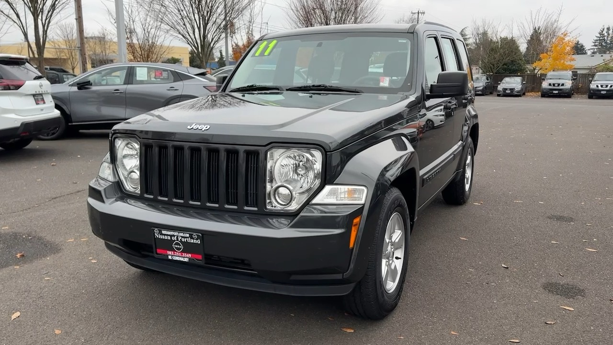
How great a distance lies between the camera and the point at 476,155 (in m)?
9.14

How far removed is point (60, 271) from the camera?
12.3ft

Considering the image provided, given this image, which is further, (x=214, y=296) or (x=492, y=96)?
(x=492, y=96)

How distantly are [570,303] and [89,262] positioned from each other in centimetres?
355

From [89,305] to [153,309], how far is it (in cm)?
43

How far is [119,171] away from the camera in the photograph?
9.95 ft

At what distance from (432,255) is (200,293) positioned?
196 cm

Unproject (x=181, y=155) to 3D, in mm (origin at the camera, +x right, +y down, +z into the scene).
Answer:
(-705, -98, 2768)

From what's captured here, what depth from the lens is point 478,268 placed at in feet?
12.8

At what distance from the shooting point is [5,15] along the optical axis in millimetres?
20469

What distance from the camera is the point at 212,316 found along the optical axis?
3.09 meters

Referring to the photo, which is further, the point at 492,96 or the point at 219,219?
the point at 492,96

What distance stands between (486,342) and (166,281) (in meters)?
2.18

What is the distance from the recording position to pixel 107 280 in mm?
3580

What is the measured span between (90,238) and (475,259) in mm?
3364

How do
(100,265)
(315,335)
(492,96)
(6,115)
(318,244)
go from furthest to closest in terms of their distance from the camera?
(492,96) → (6,115) → (100,265) → (315,335) → (318,244)

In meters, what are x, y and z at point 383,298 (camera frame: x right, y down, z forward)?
(0.46, 0.75, 2.92)

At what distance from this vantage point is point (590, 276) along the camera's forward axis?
3754 millimetres

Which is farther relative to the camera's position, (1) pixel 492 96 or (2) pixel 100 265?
(1) pixel 492 96

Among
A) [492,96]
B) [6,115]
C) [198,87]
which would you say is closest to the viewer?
[6,115]

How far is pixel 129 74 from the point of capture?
10.0 metres

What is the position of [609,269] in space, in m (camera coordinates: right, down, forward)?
(2.40, 0.76, 3.89)

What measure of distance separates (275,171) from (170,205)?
0.68m
